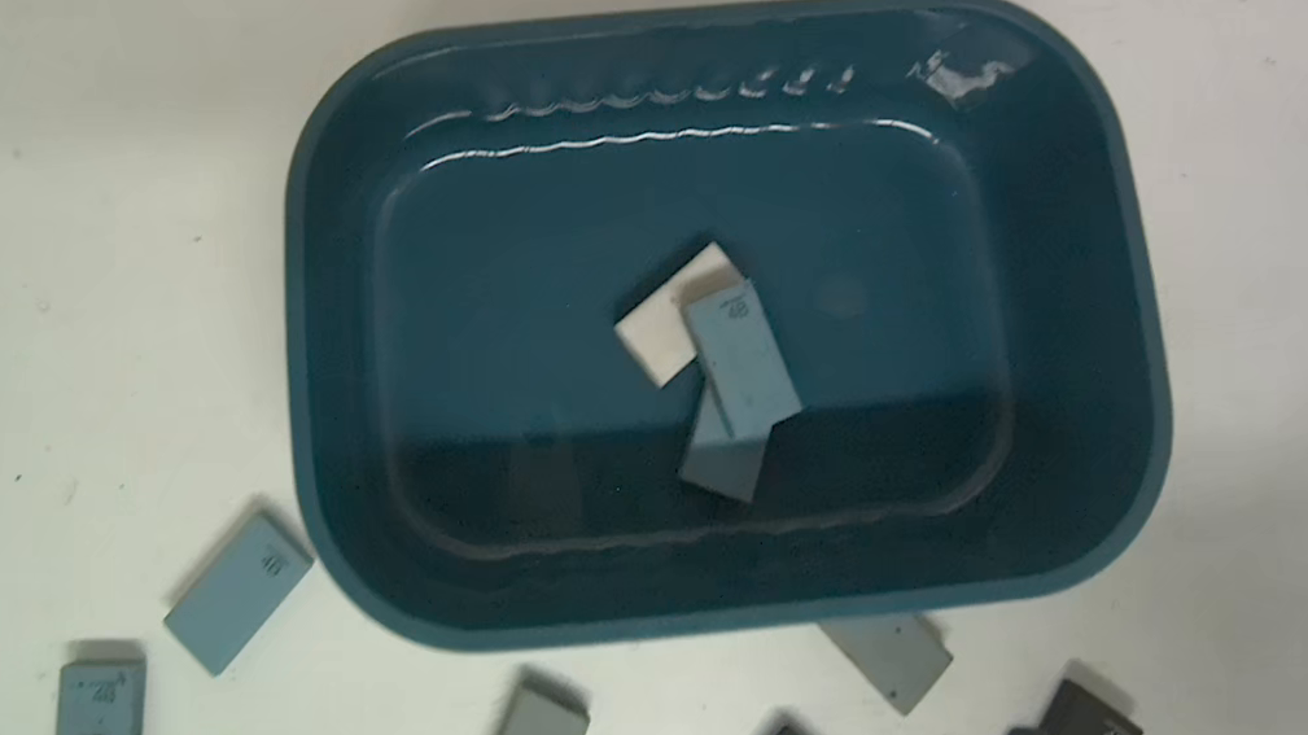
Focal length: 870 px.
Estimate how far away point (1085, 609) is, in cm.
29.7
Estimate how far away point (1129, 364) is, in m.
0.253
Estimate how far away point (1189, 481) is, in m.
0.304
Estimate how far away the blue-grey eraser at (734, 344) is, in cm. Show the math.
Physical size ≈ 4.6 cm
Edge pixels: (714, 292), (769, 430)
Apparent size = sqrt((769 - 714)^2 + (430 - 292)^2) = 149 px
Depth = focal length * physical size / apparent size = 870 * 4.6 / 149 = 26.9 cm
